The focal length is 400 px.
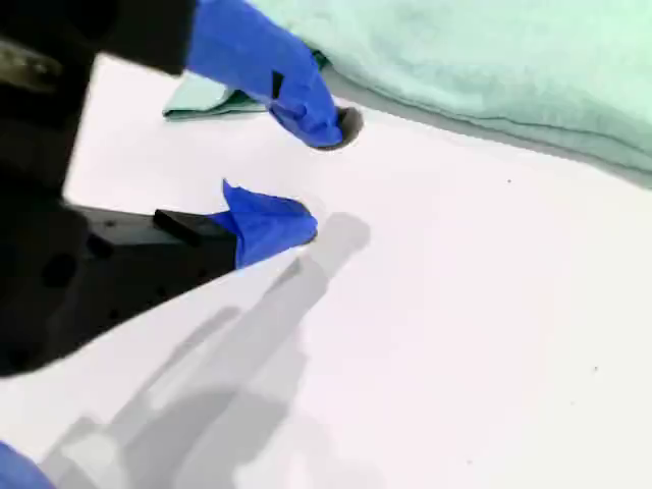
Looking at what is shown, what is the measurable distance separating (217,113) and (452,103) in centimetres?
11.8

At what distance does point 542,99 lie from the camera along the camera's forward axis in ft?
0.467

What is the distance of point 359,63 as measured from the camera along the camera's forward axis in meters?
0.178

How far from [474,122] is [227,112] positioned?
12.1 cm

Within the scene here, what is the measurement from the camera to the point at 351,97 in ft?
0.610

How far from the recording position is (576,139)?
0.455ft

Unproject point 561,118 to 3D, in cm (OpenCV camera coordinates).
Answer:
(8.2, -4.6, 14.0)

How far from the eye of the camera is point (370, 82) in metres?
0.177

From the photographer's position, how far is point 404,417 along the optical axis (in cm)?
11.4

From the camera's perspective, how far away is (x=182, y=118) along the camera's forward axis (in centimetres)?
21.5

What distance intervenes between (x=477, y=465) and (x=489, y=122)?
0.118m

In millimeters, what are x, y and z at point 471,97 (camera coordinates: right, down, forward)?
(55, -59, 155)

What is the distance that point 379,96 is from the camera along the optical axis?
0.181m

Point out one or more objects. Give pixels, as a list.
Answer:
- tshirt (489, 61)
